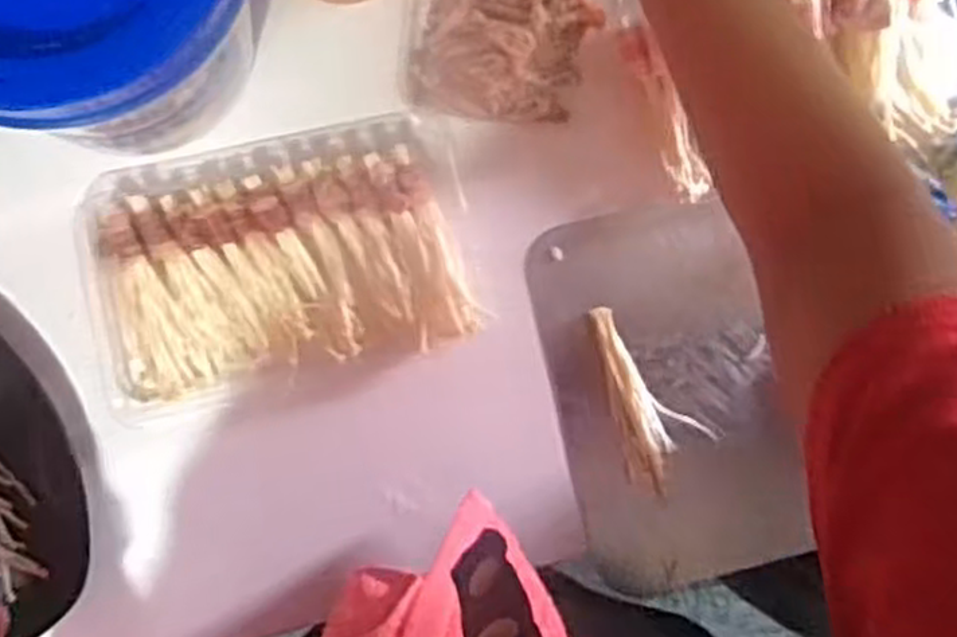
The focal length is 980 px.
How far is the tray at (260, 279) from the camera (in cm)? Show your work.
Edge pixels: (97, 297), (453, 225)
Actual size ≈ 21.5 cm
Apparent size = sqrt((453 - 97)^2 + (297 - 225)^2) = 363 px
Distance = focal length * actual size / apparent size = 980 * 21.5 / 363 = 58.0 cm
